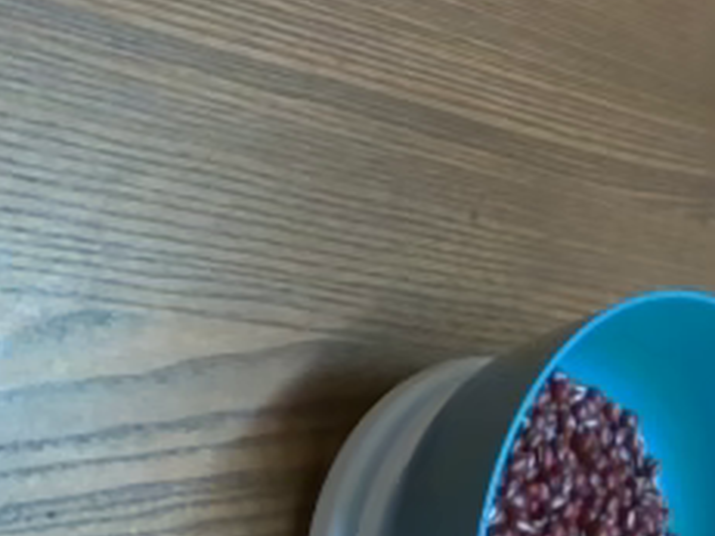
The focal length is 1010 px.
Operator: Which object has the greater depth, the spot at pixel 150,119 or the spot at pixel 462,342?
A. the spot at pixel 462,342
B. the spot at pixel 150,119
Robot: A. the spot at pixel 462,342
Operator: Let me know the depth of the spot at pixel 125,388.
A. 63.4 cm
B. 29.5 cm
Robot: B. 29.5 cm
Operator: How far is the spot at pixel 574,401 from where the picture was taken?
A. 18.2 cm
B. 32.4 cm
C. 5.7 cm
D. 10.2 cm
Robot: B. 32.4 cm
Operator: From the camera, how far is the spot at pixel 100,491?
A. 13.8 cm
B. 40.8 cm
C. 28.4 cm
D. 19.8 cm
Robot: C. 28.4 cm
